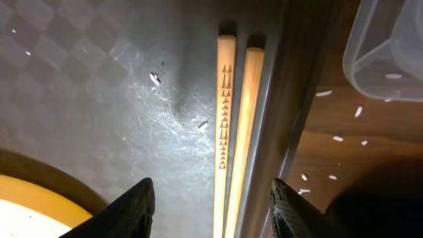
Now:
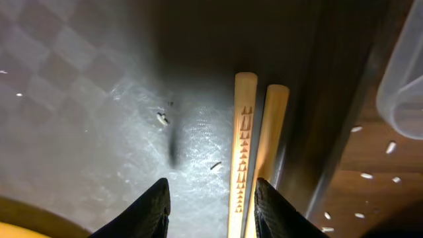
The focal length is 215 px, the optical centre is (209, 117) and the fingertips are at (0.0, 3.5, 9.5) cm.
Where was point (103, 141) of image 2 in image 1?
[102, 100]
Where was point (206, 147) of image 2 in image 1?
[194, 106]
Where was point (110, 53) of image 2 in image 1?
[108, 13]
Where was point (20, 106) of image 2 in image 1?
[29, 65]
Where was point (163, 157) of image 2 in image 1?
[156, 115]
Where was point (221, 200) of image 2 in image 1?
[208, 159]
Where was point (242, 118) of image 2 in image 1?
[223, 76]
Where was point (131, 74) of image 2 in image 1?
[128, 35]
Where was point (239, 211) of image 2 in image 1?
[223, 167]
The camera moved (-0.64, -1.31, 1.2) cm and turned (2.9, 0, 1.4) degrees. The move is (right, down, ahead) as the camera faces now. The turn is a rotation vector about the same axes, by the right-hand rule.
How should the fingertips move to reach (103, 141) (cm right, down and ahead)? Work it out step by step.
Same point in image 1: (102, 100)
Lens distortion: small
Without the rotation = (102, 100) rotated by (-2.9, 0, -1.4) degrees = (102, 114)
Parallax in y = 114 - 141 = -27 px
Pixels from centre = 114 - 117 = -3 px
Depth = (focal length * move down - pixels from centre * move ahead) / parallax = (215 * (-1.31) - (-3) * 1.2) / (-27) = (-281.65 - (-3.6)) / (-27) = -278.05 / (-27) = 10.3 cm
Right of the camera = (x - centre x) * depth / focal length = (103 - 209) * 10.3 / 215 = -5.1 cm
Down from the camera = (y - centre y) * depth / focal length = (141 - 117) * 10.3 / 215 = 1.1 cm
Offset = (right, down, depth) - fingertips = (-5.1, 1.1, 10.3) - (0.0, 3.5, 9.5) = (-5.1, -2.4, 0.8) cm
Between the fingers? no
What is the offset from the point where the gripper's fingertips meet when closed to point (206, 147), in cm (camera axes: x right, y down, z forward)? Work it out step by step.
Same point in image 1: (194, 106)
Lens distortion: small
Without the rotation = (194, 106) rotated by (-2.9, 0, -1.4) degrees = (194, 117)
Parallax in y = 117 - 147 = -30 px
Pixels from centre = 117 - 117 = 0 px
Depth = (focal length * move down - pixels from centre * move ahead) / parallax = (215 * (-1.31) - 0 * 1.2) / (-30) = (-281.65 - 0) / (-30) = -281.65 / (-30) = 9.4 cm
Right of the camera = (x - centre x) * depth / focal length = (206 - 209) * 9.4 / 215 = -0.1 cm
Down from the camera = (y - centre y) * depth / focal length = (147 - 117) * 9.4 / 215 = 1.3 cm
Offset = (right, down, depth) - fingertips = (-0.1, 1.3, 9.4) - (0.0, 3.5, 9.5) = (-0.1, -2.2, -0.1) cm
Between the fingers? no
